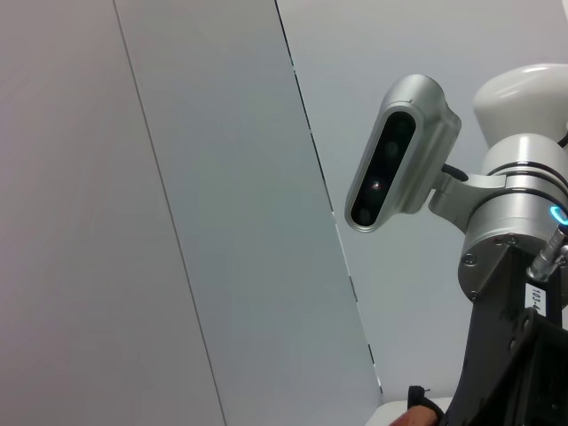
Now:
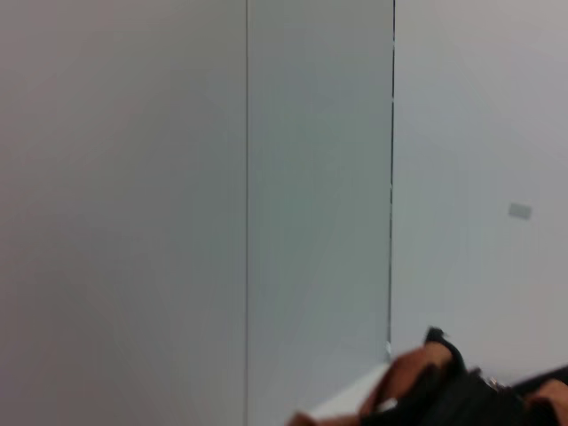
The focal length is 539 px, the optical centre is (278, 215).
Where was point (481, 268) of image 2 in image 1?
[443, 281]
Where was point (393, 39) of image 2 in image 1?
[297, 84]
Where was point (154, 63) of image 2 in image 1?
[53, 180]
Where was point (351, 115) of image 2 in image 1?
[276, 168]
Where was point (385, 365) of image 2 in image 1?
[380, 403]
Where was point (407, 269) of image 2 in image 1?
[374, 300]
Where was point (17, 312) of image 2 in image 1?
out of view
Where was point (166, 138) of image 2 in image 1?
[85, 251]
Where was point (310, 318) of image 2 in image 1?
[289, 383]
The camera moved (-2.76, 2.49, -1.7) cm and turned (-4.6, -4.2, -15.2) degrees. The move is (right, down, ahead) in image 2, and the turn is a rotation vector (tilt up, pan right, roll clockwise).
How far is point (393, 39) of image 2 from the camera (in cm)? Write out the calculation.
Match in image 1: (297, 84)
Lens distortion: small
Corrected for the turn = (297, 84) rotated by (4.6, 4.2, 15.2) degrees = (378, 52)
Disparity in x = 378 − 393 = -15 px
Pixels from centre = 378 − 278 = 100 px
Depth = (focal length × move right − pixels from centre × move ahead) ÷ disparity = (539 × (-2.76) − 100 × (-1.7)) ÷ (-15) = (-1487.64 − (-170)) ÷ (-15) = -1317.64 ÷ (-15) = 87.8 cm
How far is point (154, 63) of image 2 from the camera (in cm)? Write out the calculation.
Match in image 1: (53, 180)
Lens distortion: small
Corrected for the turn = (53, 180) rotated by (4.6, 4.2, 15.2) degrees = (117, 86)
Disparity in x = 117 − 154 = -37 px
Pixels from centre = 117 − 278 = -161 px
Depth = (focal length × move right − pixels from centre × move ahead) ÷ disparity = (539 × (-2.76) − (-161) × (-1.7)) ÷ (-37) = (-1487.64 − 273.7) ÷ (-37) = -1761.34 ÷ (-37) = 47.6 cm
